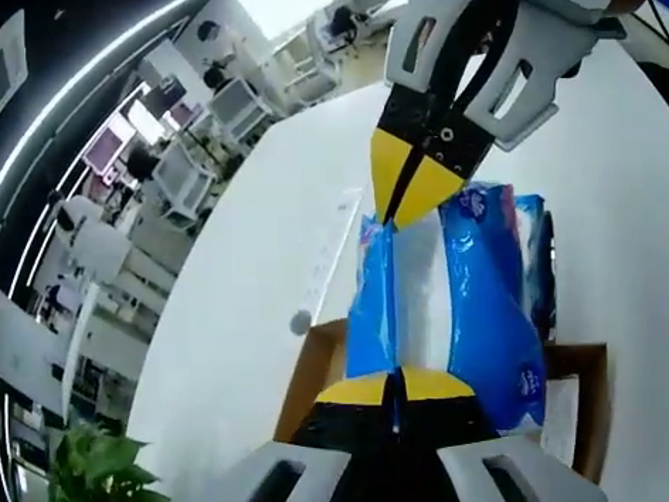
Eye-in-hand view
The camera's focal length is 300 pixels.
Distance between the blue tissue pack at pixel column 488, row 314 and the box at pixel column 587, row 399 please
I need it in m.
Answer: It comes to 0.155 metres.
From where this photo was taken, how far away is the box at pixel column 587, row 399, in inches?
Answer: Depth: 5.7 inches.
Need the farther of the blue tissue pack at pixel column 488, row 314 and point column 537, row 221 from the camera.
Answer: Point column 537, row 221, by depth.
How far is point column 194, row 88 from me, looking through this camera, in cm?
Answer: Around 522.6 centimetres.
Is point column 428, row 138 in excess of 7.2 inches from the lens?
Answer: No
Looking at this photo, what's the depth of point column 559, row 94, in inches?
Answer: About 14.3 inches.
